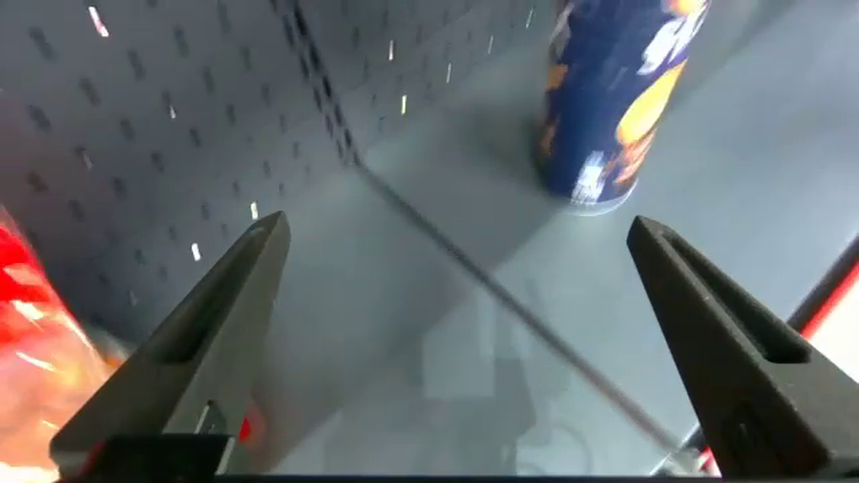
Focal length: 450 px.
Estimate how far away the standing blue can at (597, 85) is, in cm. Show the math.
Physical size ≈ 6.6 cm
Opposite edges: (550, 66), (662, 113)
Apparent size = √((662 - 550)² + (113 - 66)²) = 121 px
Depth = focal length · physical size / apparent size = 450 · 6.6 / 121 = 24.5 cm
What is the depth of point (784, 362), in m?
0.081
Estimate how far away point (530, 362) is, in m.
0.254
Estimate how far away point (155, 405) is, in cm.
6.9
